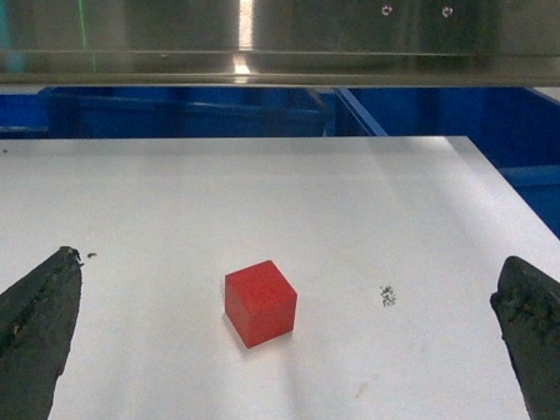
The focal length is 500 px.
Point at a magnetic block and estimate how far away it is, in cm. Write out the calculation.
Location: (261, 301)
Edge pixels: (246, 267), (275, 338)
Apparent size = √((275 − 246)² + (338 − 267)²) = 77 px
Actual size ≈ 4.9 cm
Depth = focal length × actual size / apparent size = 500 × 4.9 / 77 = 31.8 cm
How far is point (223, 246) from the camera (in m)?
0.403
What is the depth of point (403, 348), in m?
0.323
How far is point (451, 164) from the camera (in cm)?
52.5
